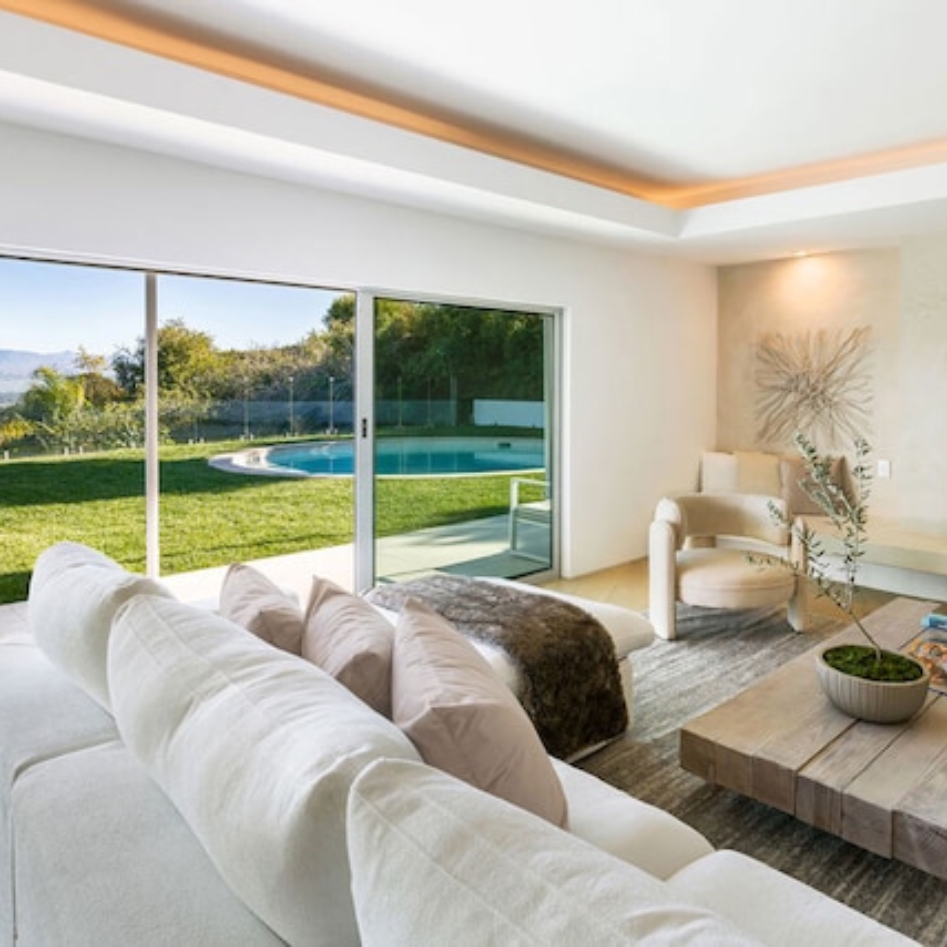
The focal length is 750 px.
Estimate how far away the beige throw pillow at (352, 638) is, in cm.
164.8
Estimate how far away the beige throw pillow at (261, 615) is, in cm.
183.9
